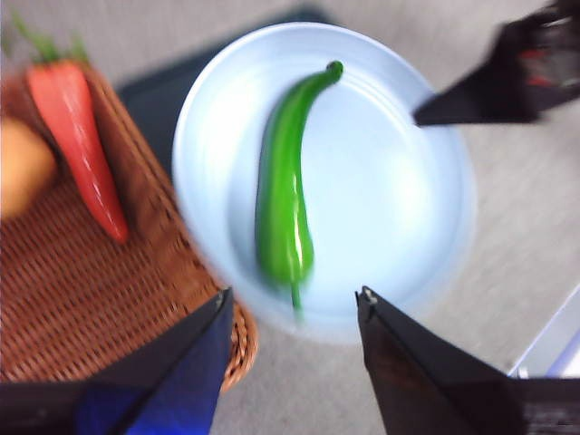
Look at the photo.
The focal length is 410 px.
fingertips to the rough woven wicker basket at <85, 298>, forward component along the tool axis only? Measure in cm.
16.6 cm

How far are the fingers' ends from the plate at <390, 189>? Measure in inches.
6.8 in

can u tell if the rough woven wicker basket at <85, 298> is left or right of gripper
left

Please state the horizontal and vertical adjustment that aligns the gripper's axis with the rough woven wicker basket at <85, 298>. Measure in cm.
left 16.5 cm, then down 10.1 cm

